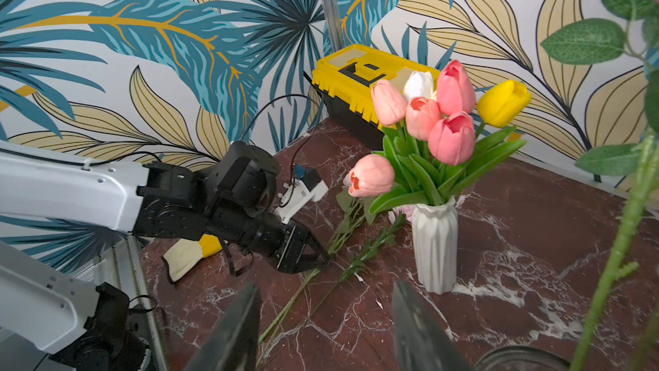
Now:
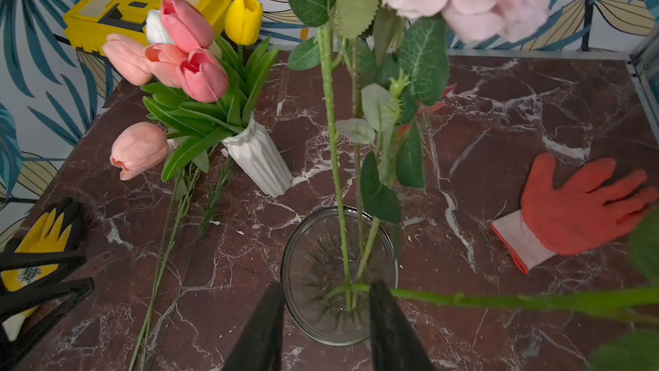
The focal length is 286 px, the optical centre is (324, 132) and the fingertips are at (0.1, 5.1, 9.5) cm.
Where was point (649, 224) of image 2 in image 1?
out of view
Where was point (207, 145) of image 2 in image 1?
[406, 201]
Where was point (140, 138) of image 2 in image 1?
[378, 167]
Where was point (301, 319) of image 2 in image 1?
out of view
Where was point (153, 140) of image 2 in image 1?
[387, 174]
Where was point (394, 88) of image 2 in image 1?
out of view
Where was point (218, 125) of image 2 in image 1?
[426, 188]
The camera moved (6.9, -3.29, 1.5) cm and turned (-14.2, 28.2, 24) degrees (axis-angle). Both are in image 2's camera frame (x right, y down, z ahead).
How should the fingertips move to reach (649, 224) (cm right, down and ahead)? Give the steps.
Match in image 1: out of view, so can't triangulate
Depth ≈ 10.3 cm
Right of the camera ≈ 11.8 cm
Down from the camera ≈ 3.1 cm
From the fingertips = (right, down, depth) - fingertips = (11.8, 3.1, 10.3) - (0.1, 5.1, 9.5) = (11.7, -2.0, 0.8) cm
Would the fingertips close on that exact spot? no
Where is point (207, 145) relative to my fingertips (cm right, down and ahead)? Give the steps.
Match in image 1: (406, 201)
Lens distortion: small
Without the rotation = (406, 201) rotated by (14.2, -28.2, -24) degrees = (271, 120)
Parallax in x = 271 - 207 = 64 px
Pixels from centre = 271 - 324 = -53 px
Depth = (focal length × move right - pixels from centre × move ahead) / parallax = (286 × 6.9 - (-53) × 1.5) / 64 = (1973.4 - (-79.5)) / 64 = 2052.9 / 64 = 32.1 cm
Right of the camera = (x - centre x) × depth / focal length = (207 - 324) × 32.1 / 286 = -13.1 cm
Down from the camera = (y - centre y) × depth / focal length = (145 - 132) × 32.1 / 286 = 1.5 cm
From the fingertips = (right, down, depth) - fingertips = (-13.1, 1.5, 32.1) - (0.1, 5.1, 9.5) = (-13.2, -3.6, 22.6) cm
Would the fingertips close on that exact spot? no
